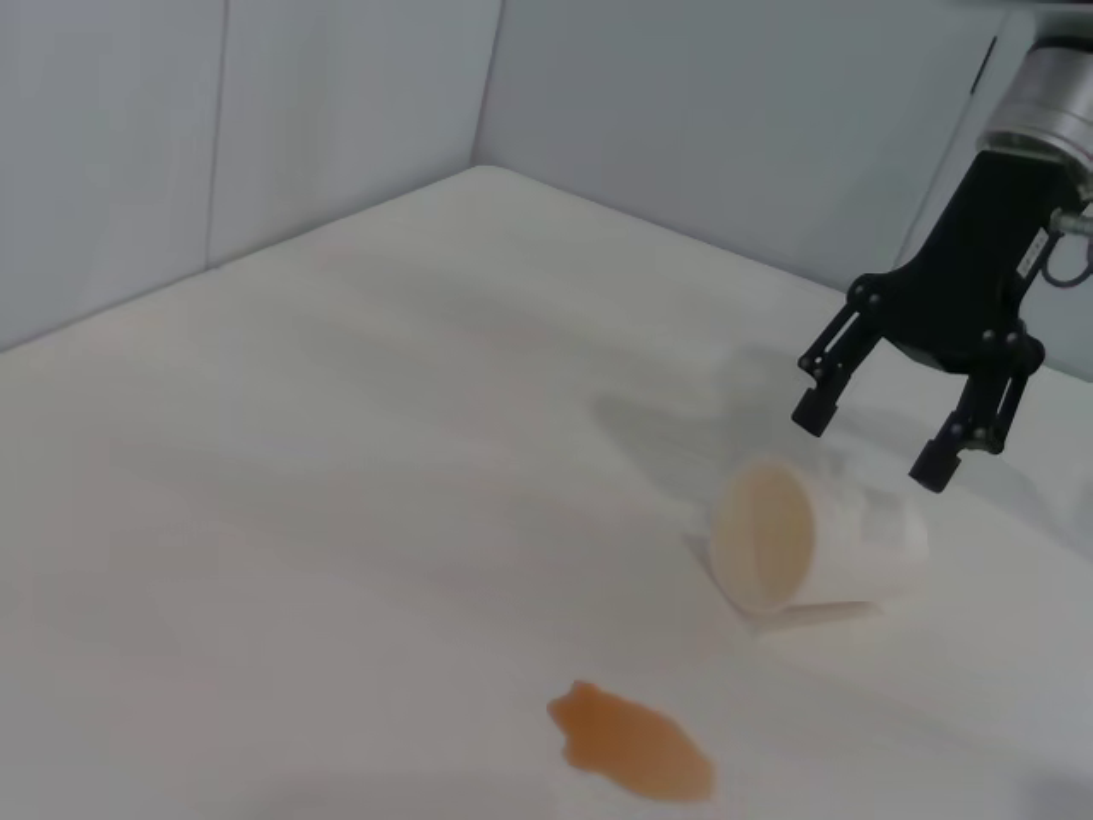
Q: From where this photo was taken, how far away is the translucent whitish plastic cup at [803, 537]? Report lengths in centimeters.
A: 47.3 centimeters
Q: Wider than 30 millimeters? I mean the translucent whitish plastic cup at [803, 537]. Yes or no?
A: Yes
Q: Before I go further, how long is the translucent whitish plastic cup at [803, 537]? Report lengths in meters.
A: 0.108 meters
